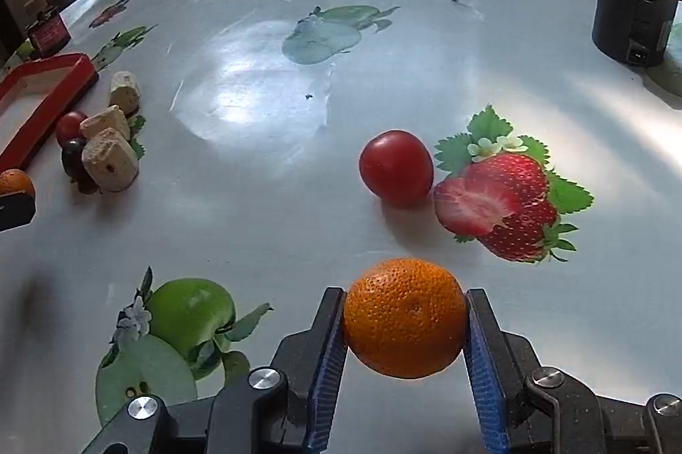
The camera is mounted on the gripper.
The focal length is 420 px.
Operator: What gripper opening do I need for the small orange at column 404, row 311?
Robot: 3.2 centimetres
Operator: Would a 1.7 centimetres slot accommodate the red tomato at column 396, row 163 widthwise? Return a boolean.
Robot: False
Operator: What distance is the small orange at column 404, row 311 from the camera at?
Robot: 10.1 centimetres
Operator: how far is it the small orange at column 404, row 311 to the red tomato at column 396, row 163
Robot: 8.4 centimetres
